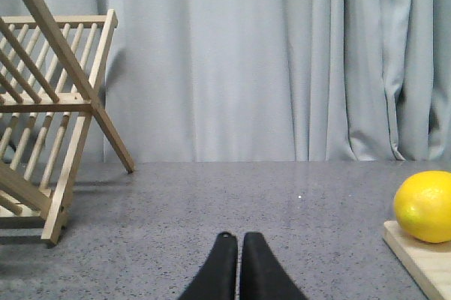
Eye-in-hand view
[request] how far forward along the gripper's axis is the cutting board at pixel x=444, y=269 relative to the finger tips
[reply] 6.0in
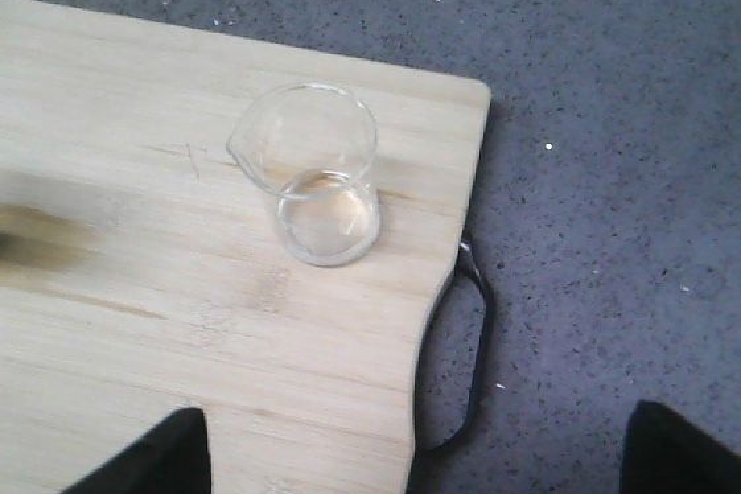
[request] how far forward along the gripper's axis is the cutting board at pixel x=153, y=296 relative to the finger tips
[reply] 5.7in
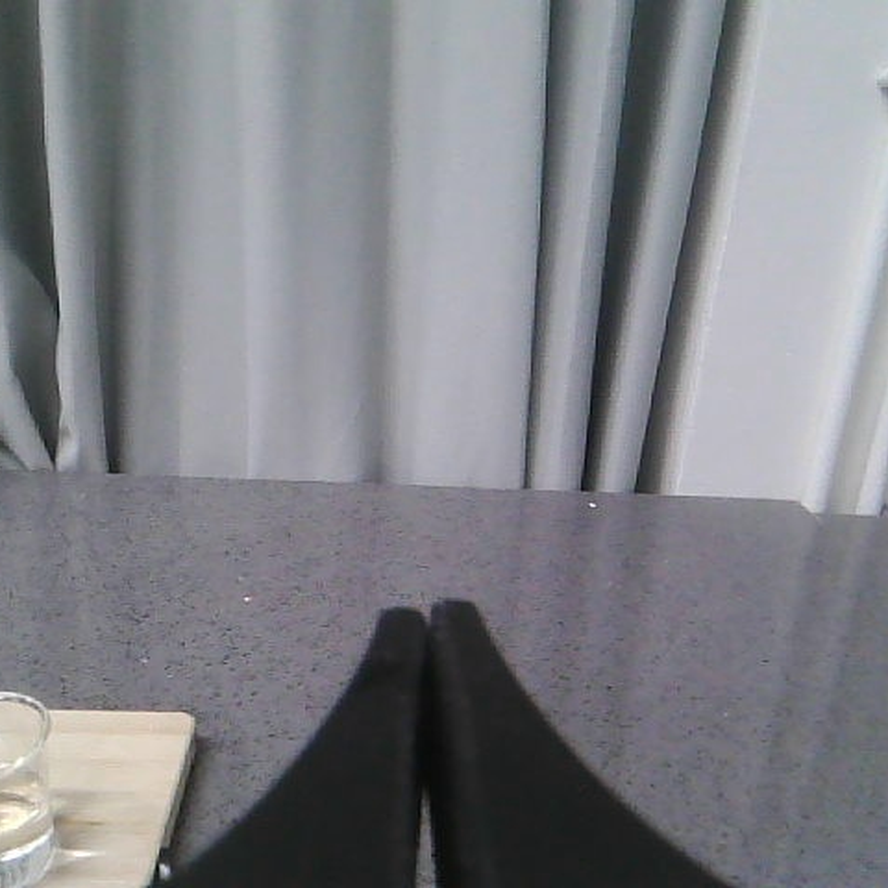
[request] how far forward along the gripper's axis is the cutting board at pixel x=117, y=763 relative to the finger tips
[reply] 9.1in
